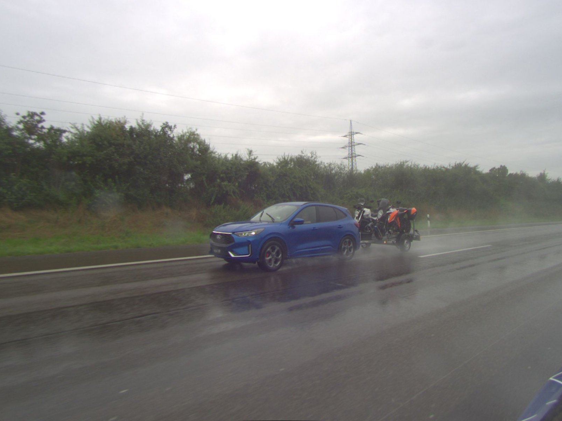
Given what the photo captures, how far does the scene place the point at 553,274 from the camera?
7799mm

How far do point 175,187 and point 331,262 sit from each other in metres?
12.8

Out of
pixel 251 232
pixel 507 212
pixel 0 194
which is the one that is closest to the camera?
pixel 251 232

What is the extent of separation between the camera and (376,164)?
115 feet

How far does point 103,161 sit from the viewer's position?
1659cm

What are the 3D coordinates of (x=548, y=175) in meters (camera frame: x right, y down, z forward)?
(52.83, -6.69, 68.90)

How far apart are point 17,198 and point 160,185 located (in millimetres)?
6179

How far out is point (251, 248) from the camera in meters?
8.19

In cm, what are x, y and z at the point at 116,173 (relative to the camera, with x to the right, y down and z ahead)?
(-858, -187, 1816)

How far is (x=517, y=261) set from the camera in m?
9.48

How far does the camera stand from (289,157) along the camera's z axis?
27725 mm

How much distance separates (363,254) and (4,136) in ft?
51.1

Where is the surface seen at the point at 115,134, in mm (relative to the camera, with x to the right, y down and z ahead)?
(-8294, -3683, 17453)

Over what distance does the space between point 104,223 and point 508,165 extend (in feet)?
192

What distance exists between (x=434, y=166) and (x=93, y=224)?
35618 mm

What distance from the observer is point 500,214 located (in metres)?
44.2

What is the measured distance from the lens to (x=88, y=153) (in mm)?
16247

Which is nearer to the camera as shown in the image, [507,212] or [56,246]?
[56,246]

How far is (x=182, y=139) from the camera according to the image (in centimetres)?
2099

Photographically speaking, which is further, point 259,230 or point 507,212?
point 507,212

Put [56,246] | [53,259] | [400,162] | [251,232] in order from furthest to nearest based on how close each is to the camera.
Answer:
[400,162], [56,246], [53,259], [251,232]

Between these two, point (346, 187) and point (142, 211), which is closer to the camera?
point (142, 211)

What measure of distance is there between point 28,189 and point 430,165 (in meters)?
37.0
